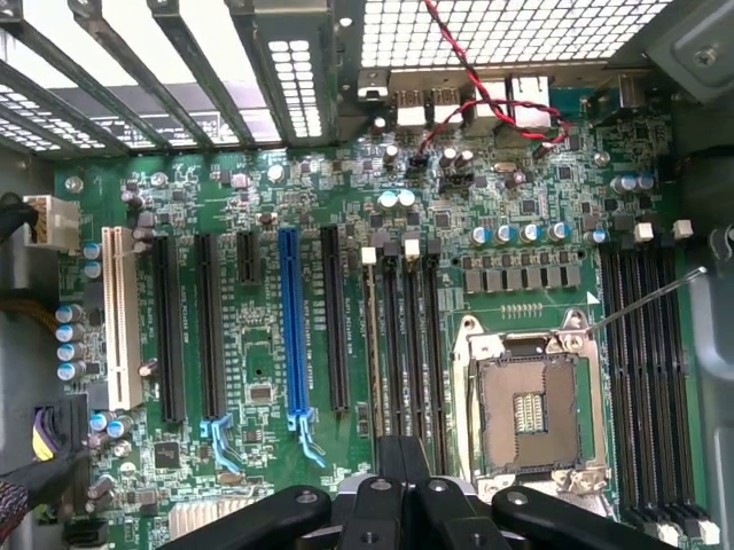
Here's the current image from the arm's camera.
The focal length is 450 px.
[INFO] the spot at x=126, y=343 z-depth: 211 millimetres
[INFO] measured distance the spot at x=85, y=409 to the processor socket located at x=529, y=407: 222 millimetres
